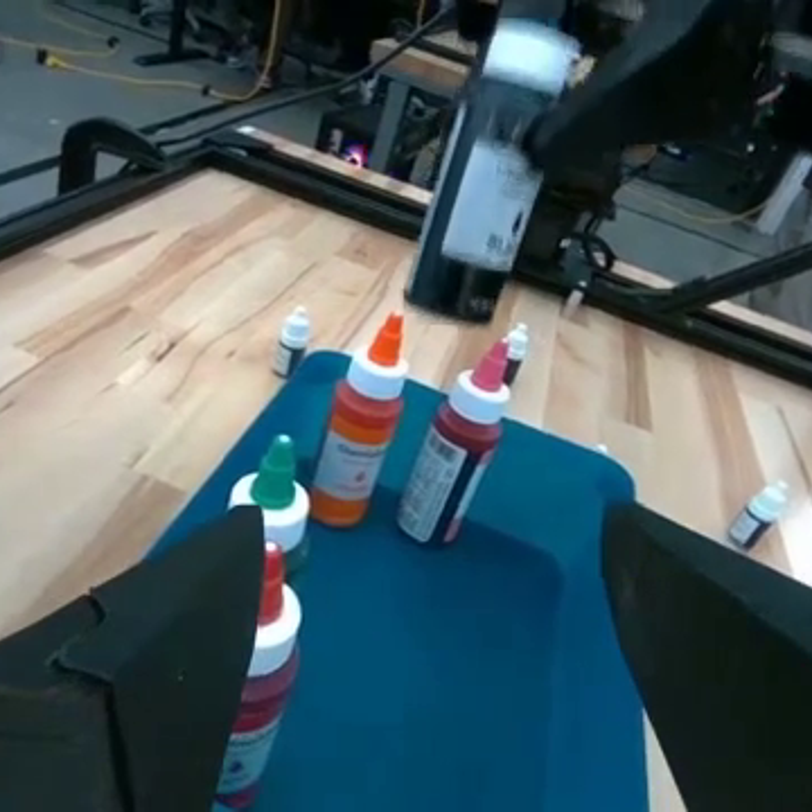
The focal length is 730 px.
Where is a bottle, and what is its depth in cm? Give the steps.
Position in the image: (454, 454)
Opposite edges: (429, 427), (491, 455)
Span in pixels = sqrt((491 - 429)**2 + (455 - 427)**2) = 68 px
Physical span ~ 3.4 cm
Depth = focal length * physical span / span in pixels = 730 * 3.4 / 68 = 36.5 cm
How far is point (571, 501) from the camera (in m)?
0.40
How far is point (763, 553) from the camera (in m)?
0.48
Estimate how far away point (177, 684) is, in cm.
7.2
